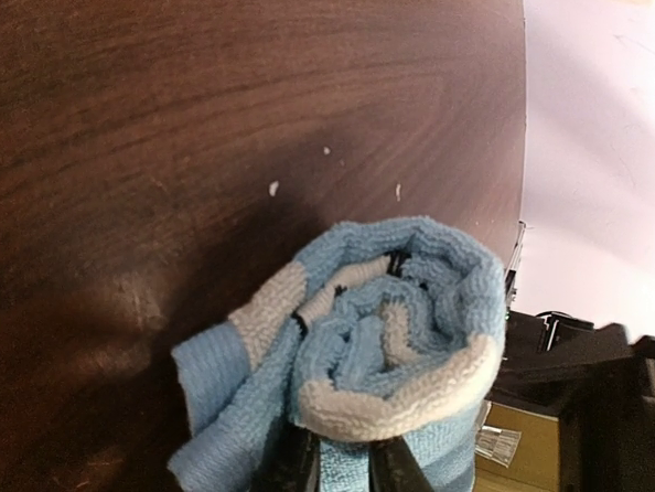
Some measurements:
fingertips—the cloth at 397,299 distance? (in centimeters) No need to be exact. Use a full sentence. The cloth at 397,299 sits 4 cm from the gripper's fingertips.
